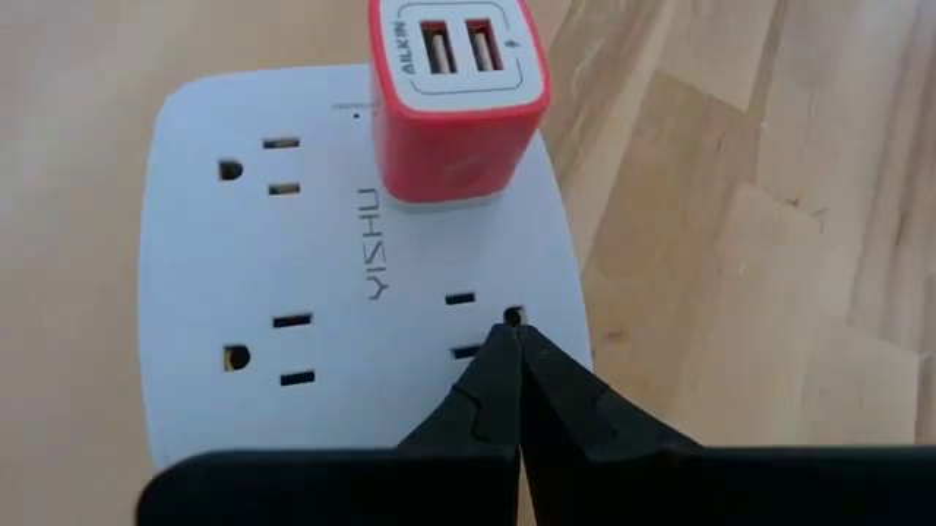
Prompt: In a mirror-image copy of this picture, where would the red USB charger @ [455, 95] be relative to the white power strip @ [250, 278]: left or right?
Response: left

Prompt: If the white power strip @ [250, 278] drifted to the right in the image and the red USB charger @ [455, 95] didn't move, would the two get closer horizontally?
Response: yes

